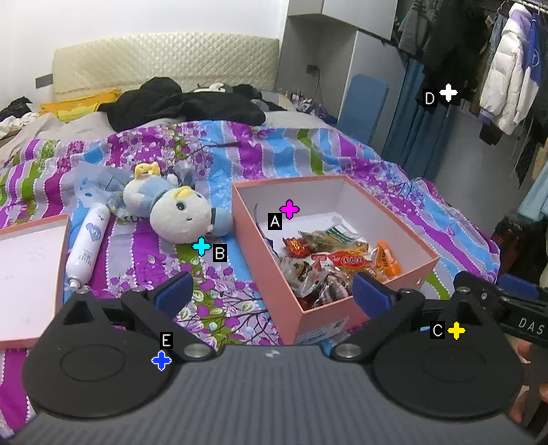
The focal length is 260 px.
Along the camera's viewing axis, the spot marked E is 5.2 centimetres out.
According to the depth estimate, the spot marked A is 65.1 centimetres from the camera.
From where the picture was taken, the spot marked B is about 53.4 centimetres away.
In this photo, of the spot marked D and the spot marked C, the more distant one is the spot marked D.
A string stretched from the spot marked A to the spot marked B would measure 24.2 centimetres.
